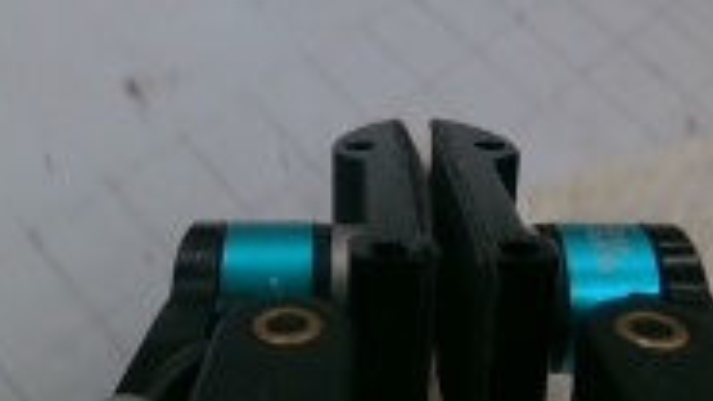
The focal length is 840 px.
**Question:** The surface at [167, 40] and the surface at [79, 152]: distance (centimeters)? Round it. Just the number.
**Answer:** 4

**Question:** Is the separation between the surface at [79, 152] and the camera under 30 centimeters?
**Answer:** yes

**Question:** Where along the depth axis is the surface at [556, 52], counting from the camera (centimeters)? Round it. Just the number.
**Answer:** 23

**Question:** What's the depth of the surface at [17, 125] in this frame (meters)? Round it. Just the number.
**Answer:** 0.18

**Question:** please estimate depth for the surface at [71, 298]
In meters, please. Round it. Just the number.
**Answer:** 0.17

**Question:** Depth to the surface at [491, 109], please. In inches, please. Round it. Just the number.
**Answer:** 9

